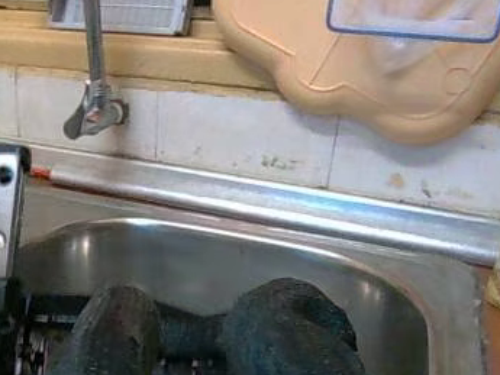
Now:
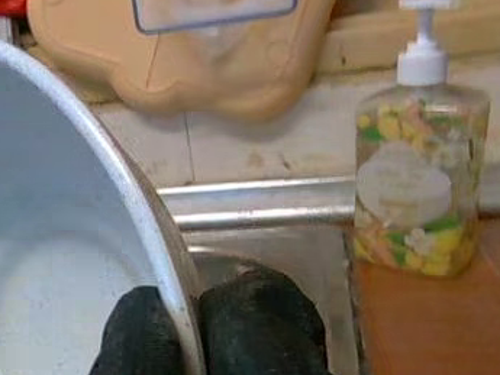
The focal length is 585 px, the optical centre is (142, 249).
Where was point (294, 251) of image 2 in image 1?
[422, 277]
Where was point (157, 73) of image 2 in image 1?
[325, 72]
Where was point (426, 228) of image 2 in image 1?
out of view
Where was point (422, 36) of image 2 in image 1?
out of view
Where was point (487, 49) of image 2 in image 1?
out of view
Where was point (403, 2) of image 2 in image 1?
out of view
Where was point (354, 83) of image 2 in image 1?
out of view
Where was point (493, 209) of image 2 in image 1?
out of view
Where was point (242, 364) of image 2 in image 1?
on the gripper
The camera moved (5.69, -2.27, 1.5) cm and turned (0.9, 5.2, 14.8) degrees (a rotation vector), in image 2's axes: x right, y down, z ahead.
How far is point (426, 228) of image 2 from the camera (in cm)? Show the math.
In image 1: out of view, so can't triangulate
Estimated depth: about 37.9 cm
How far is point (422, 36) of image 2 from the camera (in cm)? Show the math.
In image 1: out of view, so can't triangulate
Estimated depth: about 35.9 cm
